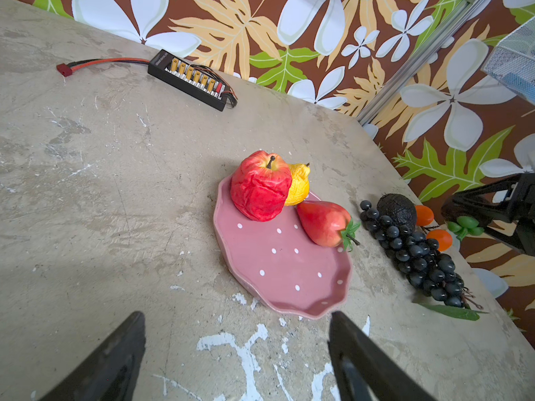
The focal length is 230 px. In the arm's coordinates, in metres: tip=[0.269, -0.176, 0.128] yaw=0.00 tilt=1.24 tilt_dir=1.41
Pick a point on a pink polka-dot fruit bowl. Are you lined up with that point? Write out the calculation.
Pink polka-dot fruit bowl: pixel (293, 273)
Spot straight below the gripper: (171, 366)
Error right in the picture: about 0.124 m
Error up in the picture: about 0.090 m
Picture right, in the arm's axes = (cos(yaw), sin(yaw)) = (cos(0.00), sin(0.00)) = (1.000, 0.000)
Picture up, in the arm's axes = (-sin(yaw), cos(yaw)) = (0.000, 1.000)
Move = error right * picture right + error up * picture up = 0.124 * (1.000, 0.000) + 0.090 * (0.000, 1.000) = (0.124, 0.090) m
New position = tip + move = (0.269, -0.176) + (0.124, 0.090) = (0.393, -0.086) m
Length of the move = sqrt(0.124^2 + 0.090^2) = 0.153 m
Lined up (within 0.02 m)? 0.153 >= 0.02, so no
